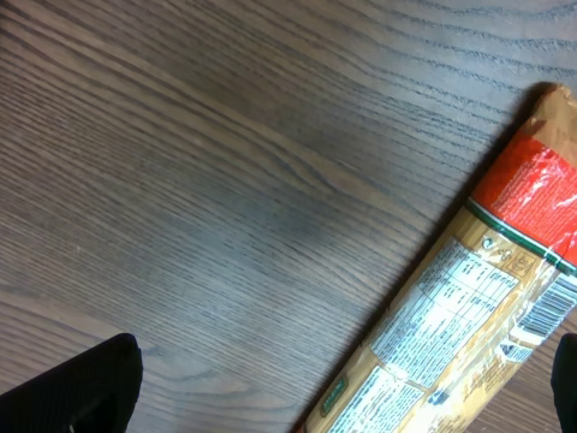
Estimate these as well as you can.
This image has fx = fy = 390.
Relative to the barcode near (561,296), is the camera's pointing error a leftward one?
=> yes
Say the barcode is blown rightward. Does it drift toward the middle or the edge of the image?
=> the edge
